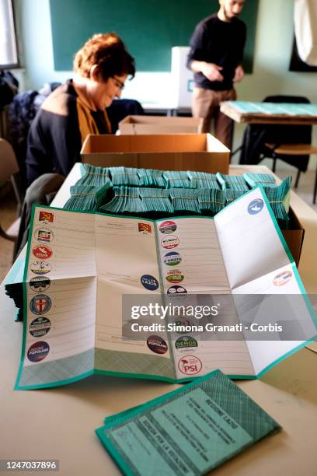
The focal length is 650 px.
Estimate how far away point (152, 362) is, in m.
1.59
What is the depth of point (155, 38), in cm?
506.3
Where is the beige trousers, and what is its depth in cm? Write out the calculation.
Pixel: (213, 112)
Opposite edges: (201, 88), (231, 148)
Span in the image = sqrt((231 - 201)^2 + (148 - 88)^2) = 67 px
True span ≈ 49.2 cm
Depth = focal length * true span / span in the image = 650 * 49.2 / 67 = 477.3 cm
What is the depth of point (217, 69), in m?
4.53
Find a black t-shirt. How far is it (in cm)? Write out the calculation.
Pixel: (217, 49)
Opposite edges: (210, 89), (222, 22)
Span in the image = sqrt((222 - 210)^2 + (89 - 22)^2) = 68 px
True span ≈ 46.2 cm
Depth = focal length * true span / span in the image = 650 * 46.2 / 68 = 441.6 cm
